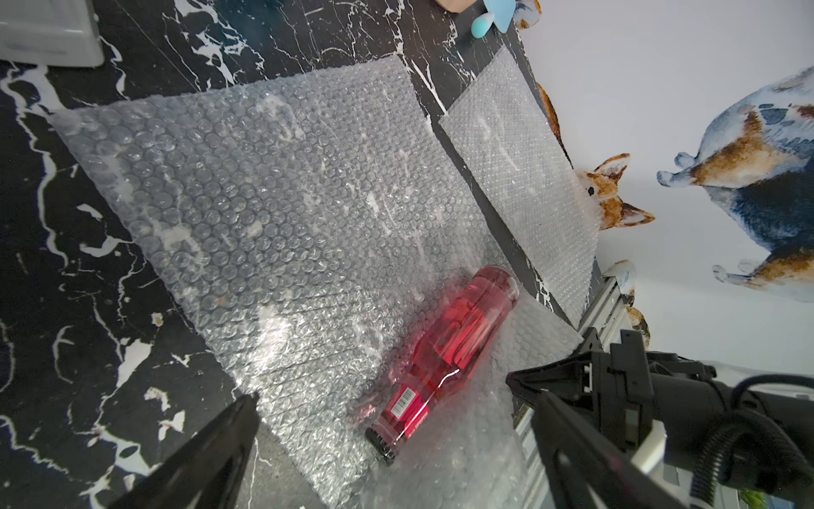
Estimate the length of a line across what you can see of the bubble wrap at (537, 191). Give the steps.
Real span ≈ 41.0 cm
Endpoints: (472, 83), (589, 277)
Span in the image = √((589 − 472)² + (277 − 83)²) = 227 px
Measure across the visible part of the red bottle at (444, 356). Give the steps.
Real span ≈ 20.5 cm
Endpoints: (381, 453), (503, 269)
Span in the image = √((503 − 381)² + (453 − 269)²) = 221 px
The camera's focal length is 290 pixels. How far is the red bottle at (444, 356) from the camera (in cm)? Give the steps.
Depth = focal length × real span ÷ span in the image = 290 × 20.5 ÷ 221 = 26.9 cm
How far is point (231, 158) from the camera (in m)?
0.214
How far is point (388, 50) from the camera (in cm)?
34.4
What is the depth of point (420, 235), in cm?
31.4
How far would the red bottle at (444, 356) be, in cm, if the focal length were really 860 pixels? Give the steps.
Depth = focal length × real span ÷ span in the image = 860 × 20.5 ÷ 221 = 79.8 cm
